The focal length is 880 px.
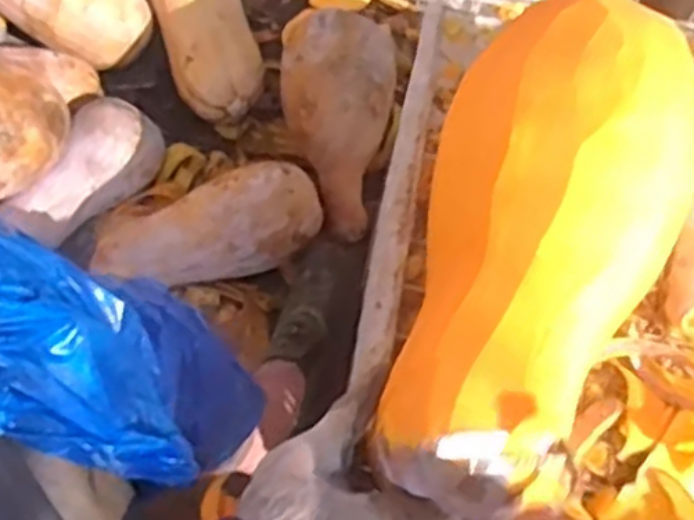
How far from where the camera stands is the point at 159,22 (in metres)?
1.061

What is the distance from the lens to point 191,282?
0.933 metres

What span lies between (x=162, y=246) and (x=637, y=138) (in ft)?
1.681

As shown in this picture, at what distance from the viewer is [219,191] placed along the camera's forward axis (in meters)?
0.940

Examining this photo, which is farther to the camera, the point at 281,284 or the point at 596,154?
the point at 281,284

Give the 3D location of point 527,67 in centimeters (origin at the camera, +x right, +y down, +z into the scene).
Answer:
(12.3, -13.4, 60.6)

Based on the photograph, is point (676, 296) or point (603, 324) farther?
point (676, 296)

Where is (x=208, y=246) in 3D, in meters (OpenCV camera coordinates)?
(-0.145, -0.015, 0.912)

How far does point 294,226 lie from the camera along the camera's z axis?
0.937m

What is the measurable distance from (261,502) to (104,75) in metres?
0.706

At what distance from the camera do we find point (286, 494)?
20.28 inches

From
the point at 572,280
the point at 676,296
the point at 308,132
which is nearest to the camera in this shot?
the point at 572,280

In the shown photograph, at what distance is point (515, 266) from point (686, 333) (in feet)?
0.680

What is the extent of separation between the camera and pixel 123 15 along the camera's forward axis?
102.6 centimetres

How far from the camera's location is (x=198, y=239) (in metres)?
0.909

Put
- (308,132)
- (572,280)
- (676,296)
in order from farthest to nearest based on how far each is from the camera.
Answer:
(308,132) > (676,296) > (572,280)

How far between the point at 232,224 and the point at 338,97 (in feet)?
0.628

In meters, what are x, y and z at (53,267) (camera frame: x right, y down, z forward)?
(-0.172, 0.004, 0.508)

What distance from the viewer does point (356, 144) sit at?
100.3cm

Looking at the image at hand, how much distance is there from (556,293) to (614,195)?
0.073 meters

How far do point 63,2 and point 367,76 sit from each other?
36.5 centimetres

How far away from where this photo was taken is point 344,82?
97.1 centimetres
